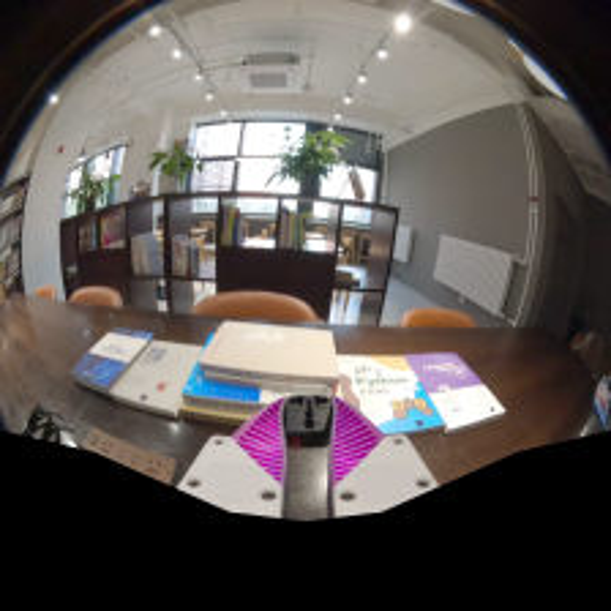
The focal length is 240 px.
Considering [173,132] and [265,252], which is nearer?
[265,252]

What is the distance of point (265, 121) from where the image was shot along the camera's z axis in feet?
15.97

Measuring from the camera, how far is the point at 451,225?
3098 millimetres

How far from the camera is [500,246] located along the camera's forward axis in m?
2.11

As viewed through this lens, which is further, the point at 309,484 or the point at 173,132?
the point at 173,132

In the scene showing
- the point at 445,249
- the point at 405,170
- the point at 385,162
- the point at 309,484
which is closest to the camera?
the point at 309,484

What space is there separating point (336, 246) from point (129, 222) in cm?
163.7

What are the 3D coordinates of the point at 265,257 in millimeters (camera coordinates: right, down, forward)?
(-256, -300, 1493)

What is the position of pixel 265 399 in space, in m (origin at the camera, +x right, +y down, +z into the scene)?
(-0.065, 0.155, 0.365)

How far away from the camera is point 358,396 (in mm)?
446

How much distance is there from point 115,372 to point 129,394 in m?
0.07

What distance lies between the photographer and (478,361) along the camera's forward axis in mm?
594

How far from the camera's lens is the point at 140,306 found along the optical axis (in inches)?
68.85

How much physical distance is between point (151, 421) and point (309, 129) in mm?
6831

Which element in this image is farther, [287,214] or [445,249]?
[445,249]

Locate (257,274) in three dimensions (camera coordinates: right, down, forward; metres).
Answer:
(-0.315, -0.200, 1.534)

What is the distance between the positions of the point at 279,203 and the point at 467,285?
272.0 centimetres

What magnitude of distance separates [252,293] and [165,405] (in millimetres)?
548

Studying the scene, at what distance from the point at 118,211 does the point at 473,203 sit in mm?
4191

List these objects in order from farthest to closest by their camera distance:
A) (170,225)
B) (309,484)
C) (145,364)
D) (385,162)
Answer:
(385,162)
(170,225)
(145,364)
(309,484)

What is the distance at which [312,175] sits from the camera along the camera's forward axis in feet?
4.82

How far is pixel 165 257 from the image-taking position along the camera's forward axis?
4.851 ft

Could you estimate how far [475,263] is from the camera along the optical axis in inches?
99.05
